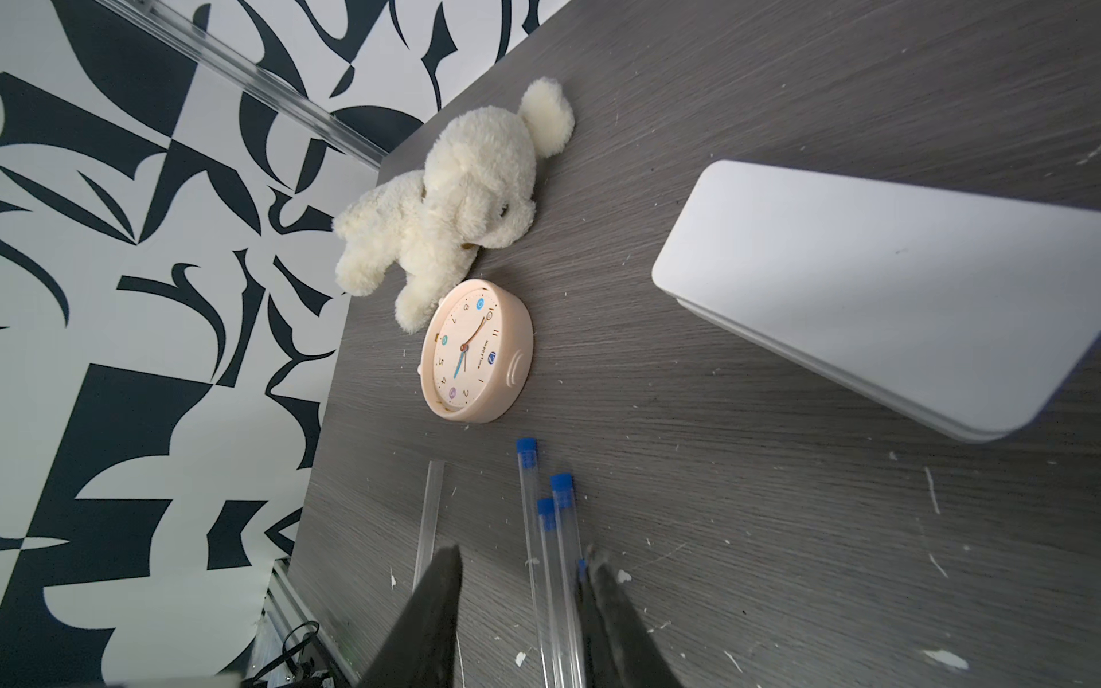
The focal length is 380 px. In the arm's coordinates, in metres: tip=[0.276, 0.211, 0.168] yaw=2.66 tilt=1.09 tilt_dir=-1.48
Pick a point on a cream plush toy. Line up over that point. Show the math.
Cream plush toy: pixel (456, 206)
Where the gripper would land: (754, 541)
Error right in the picture ~ -0.143 m
Error up in the picture ~ 0.222 m
Picture right, in the arm's axes = (cos(yaw), sin(yaw)) = (cos(2.66), sin(2.66)) = (-0.886, 0.463)
Picture up, in the arm's axes = (-sin(yaw), cos(yaw)) = (-0.463, -0.886)
Move = error right * picture right + error up * picture up = -0.143 * (-0.886, 0.463) + 0.222 * (-0.463, -0.886) = (0.024, -0.263) m
Goal = tip + move = (0.276, 0.211) + (0.024, -0.263) = (0.300, -0.052) m
Distance to move = sqrt(0.024**2 + (-0.263)**2) = 0.264 m
Lined up to begin with (within 0.02 m)? 0.264 >= 0.02, so no
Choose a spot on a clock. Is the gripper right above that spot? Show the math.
Clock: pixel (476, 354)
Where the gripper would land: (754, 541)
Error right in the picture ~ -0.187 m
Error up in the picture ~ 0.133 m
Picture right, in the arm's axes = (cos(yaw), sin(yaw)) = (cos(2.66), sin(2.66)) = (-0.886, 0.463)
Picture up, in the arm's axes = (-sin(yaw), cos(yaw)) = (-0.463, -0.886)
Move = error right * picture right + error up * picture up = -0.187 * (-0.886, 0.463) + 0.133 * (-0.463, -0.886) = (0.104, -0.204) m
Goal = tip + move = (0.276, 0.211) + (0.104, -0.204) = (0.380, 0.007) m
Distance to move = sqrt(0.104**2 + (-0.204)**2) = 0.229 m
Lined up (within 0.02 m)? 0.229 >= 0.02, so no
